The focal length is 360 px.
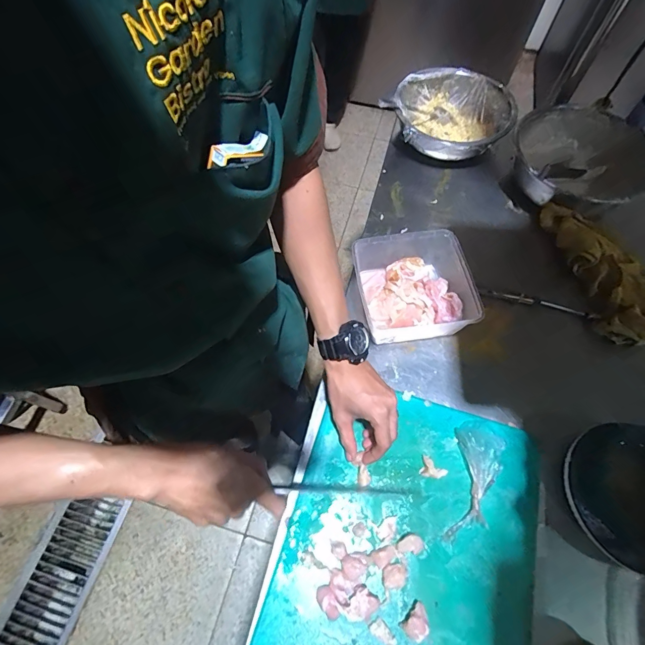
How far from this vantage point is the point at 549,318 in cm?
62.9

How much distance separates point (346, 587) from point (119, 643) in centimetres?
102.3

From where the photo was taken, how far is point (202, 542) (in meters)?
1.12

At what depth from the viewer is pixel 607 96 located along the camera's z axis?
76.6cm

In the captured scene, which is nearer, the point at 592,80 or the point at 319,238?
the point at 319,238

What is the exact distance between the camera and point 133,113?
7.67 inches

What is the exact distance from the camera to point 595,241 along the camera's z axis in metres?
0.62

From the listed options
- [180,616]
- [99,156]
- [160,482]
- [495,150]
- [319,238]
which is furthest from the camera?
[180,616]

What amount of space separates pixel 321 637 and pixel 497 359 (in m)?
0.43

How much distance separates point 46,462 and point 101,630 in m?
1.10

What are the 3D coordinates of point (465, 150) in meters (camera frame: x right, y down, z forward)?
(0.275, -0.330, 0.696)

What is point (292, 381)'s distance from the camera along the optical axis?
55.0 cm

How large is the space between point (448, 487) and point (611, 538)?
0.645ft

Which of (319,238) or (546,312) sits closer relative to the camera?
(319,238)

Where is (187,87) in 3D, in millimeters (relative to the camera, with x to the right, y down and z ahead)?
(-82, -142, 219)

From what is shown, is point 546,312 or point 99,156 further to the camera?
point 546,312

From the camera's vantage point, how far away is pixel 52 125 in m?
0.18

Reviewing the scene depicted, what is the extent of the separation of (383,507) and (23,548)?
126.8cm

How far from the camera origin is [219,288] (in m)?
0.32

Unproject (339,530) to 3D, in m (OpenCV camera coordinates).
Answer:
(0.021, 0.256, 0.447)

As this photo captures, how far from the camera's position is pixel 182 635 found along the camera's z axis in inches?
40.29

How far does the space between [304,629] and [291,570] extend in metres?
0.06

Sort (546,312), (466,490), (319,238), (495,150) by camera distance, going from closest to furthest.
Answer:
1. (319,238)
2. (466,490)
3. (546,312)
4. (495,150)
